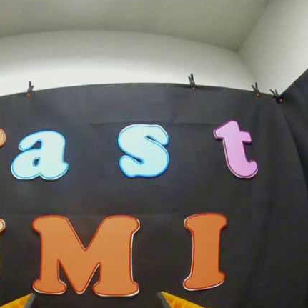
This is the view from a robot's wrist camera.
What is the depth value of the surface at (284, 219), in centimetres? 82.1
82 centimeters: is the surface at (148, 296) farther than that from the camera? No.
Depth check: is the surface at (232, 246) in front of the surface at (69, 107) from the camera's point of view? Yes.
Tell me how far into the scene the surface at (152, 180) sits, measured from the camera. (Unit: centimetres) 81.8
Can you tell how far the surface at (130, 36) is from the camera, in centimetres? 239.6
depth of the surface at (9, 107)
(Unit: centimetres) 94.7
